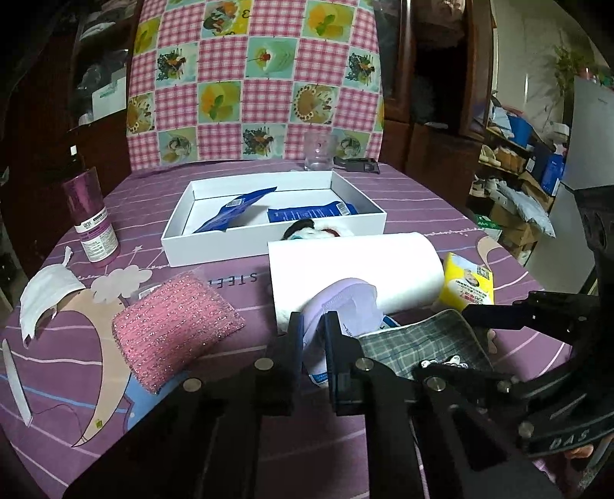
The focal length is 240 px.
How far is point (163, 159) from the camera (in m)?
0.54
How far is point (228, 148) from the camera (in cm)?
58.1
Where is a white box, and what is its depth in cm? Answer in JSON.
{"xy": [248, 234], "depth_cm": 24.4}
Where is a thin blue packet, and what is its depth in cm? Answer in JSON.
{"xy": [337, 208], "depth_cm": 35.8}
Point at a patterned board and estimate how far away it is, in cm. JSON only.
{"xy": [229, 78], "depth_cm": 43.6}
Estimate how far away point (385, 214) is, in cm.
27.9
